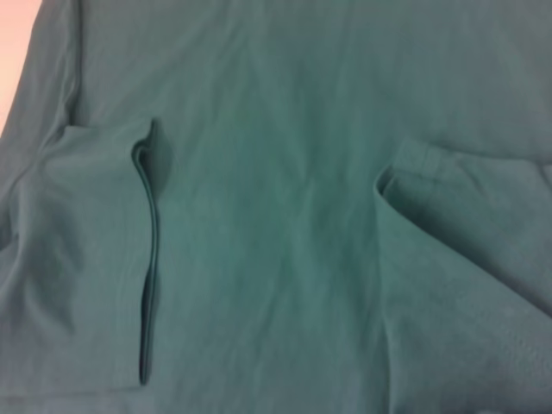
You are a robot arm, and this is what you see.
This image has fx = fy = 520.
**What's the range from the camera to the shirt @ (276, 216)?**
285mm

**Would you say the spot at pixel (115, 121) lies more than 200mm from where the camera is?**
Yes

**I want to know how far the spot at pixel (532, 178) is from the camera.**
233mm

